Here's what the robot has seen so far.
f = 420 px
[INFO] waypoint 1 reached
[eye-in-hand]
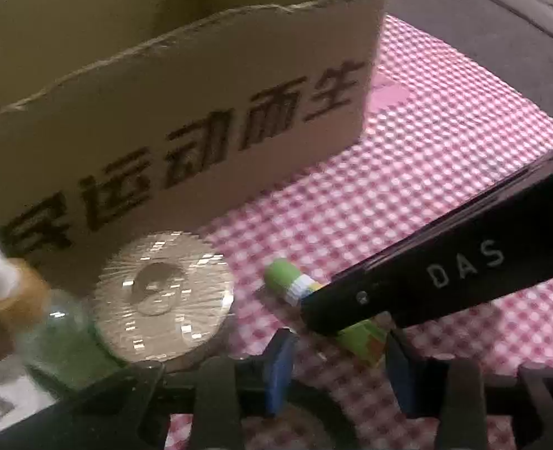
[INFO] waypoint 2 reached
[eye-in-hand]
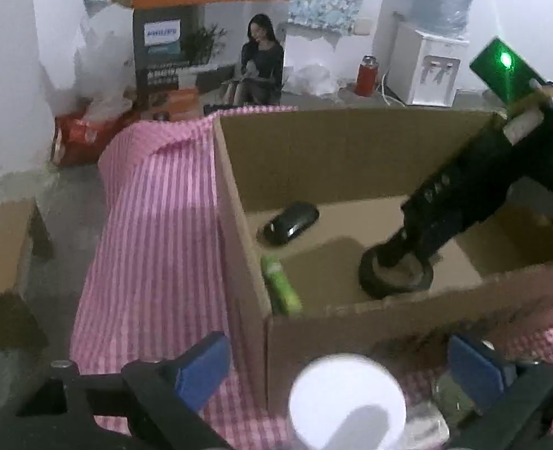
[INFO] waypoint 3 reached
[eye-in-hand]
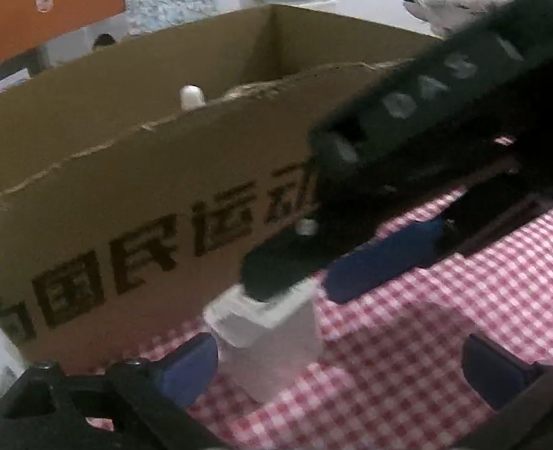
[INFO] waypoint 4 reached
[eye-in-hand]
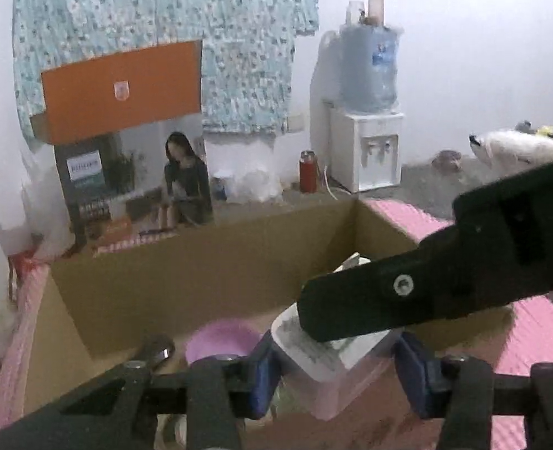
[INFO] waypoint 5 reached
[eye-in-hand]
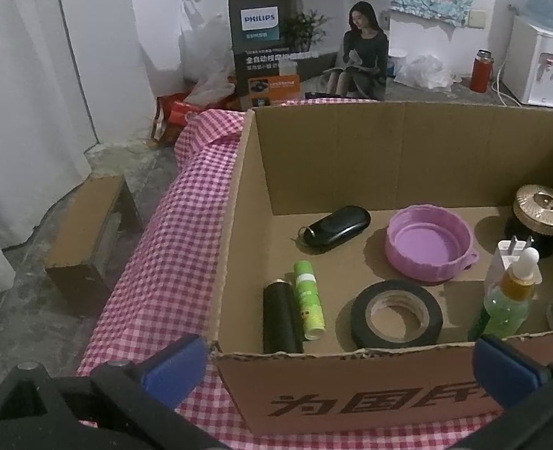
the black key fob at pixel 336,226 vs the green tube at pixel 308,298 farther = black key fob
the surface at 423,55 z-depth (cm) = 164
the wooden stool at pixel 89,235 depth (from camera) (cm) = 86
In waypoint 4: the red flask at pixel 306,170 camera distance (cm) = 185
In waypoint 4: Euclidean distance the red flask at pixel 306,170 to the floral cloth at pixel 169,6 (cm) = 96
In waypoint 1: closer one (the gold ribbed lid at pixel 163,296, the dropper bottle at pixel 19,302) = dropper bottle
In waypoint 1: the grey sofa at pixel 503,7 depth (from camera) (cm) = 48
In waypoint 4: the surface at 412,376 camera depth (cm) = 10
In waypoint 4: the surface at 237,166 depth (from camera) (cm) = 190
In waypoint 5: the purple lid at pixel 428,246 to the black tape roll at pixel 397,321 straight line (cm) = 8
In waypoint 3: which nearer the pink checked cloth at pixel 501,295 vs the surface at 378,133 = surface at 378,133
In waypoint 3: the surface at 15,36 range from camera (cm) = 85
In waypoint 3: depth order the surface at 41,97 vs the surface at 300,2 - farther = surface at 300,2
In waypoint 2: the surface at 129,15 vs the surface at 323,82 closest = surface at 129,15
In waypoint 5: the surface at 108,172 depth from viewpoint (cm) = 135
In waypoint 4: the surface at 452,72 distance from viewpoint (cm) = 193
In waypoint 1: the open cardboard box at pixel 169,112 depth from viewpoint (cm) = 16
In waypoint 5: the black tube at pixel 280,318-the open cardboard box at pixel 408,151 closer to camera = black tube
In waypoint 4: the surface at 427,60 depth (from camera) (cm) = 188
